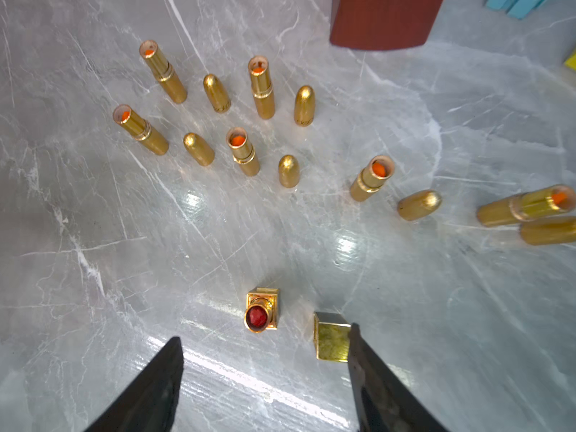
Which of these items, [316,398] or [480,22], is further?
[480,22]

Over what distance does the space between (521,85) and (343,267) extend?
0.746 ft

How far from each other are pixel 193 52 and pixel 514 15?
325 mm

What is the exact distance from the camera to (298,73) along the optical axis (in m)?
0.251

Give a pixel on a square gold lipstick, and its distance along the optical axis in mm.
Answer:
[262, 313], 161 mm

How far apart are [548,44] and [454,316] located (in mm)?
253

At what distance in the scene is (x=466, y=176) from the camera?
0.227 meters

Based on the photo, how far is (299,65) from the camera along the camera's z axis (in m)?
0.252

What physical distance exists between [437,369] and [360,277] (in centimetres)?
8.3

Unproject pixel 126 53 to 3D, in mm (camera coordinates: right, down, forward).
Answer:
(-189, -177, 263)

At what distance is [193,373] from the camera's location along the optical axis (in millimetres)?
204

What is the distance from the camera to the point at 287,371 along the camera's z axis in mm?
203

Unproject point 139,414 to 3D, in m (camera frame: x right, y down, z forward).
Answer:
(-0.039, 0.048, 0.060)

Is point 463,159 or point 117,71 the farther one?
point 117,71

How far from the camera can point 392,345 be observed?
205mm

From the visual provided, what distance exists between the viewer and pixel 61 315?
0.214 metres

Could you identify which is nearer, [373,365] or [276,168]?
[373,365]

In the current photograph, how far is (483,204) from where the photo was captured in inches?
8.77
